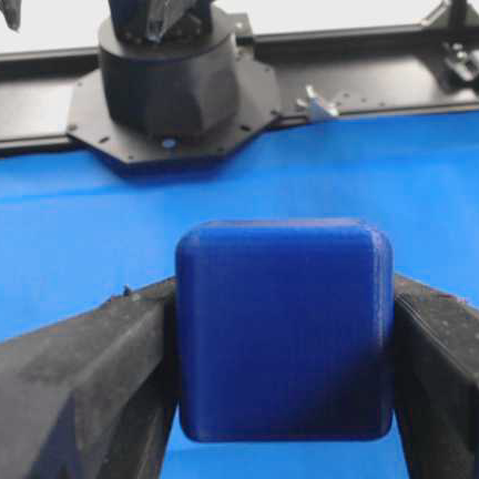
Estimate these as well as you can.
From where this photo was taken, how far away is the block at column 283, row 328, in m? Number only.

0.135

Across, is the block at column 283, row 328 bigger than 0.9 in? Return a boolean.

True

